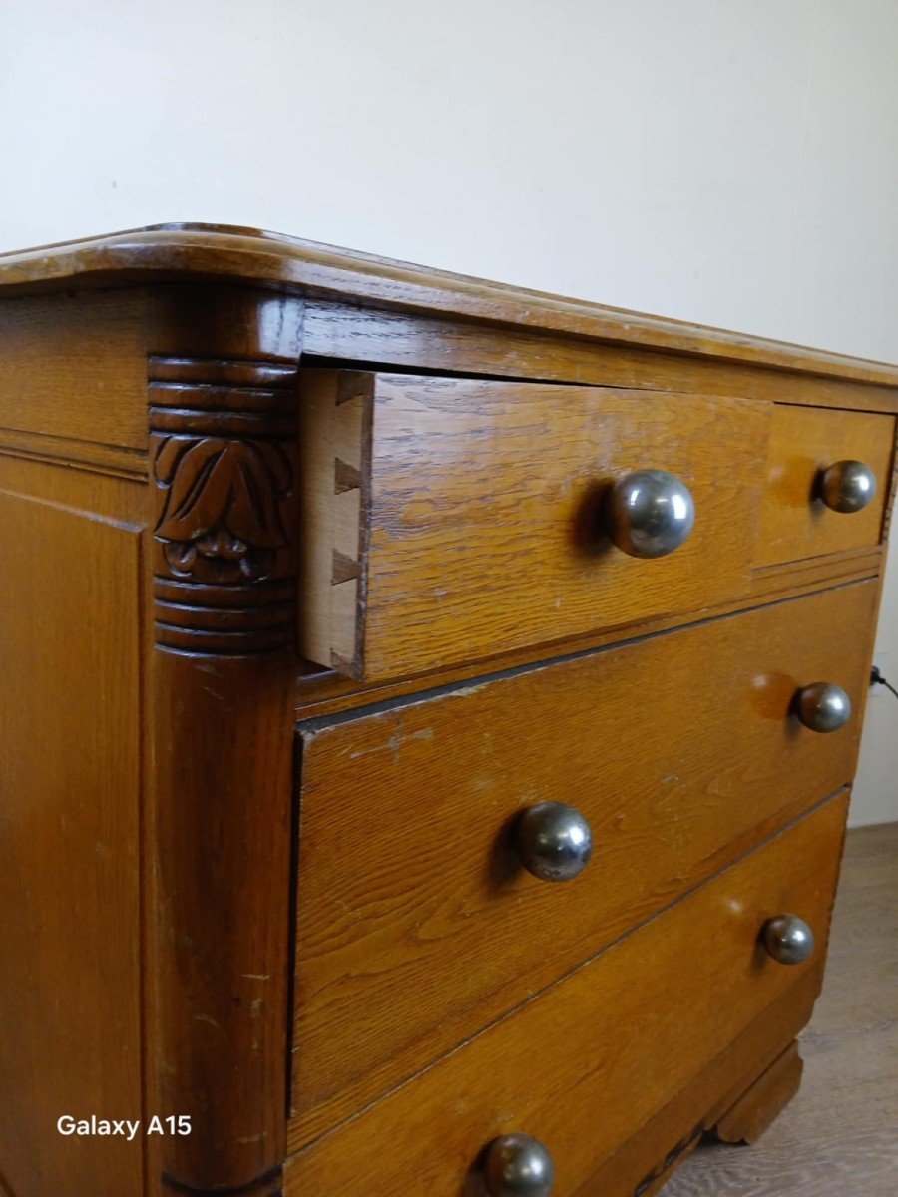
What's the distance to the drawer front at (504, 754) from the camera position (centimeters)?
78.8 cm
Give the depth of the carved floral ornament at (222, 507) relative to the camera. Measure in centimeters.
60.8 cm
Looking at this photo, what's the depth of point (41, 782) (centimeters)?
81.5 cm
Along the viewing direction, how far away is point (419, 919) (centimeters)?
75.1 cm
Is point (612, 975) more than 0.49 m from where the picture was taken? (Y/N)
Y
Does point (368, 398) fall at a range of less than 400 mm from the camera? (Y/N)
N
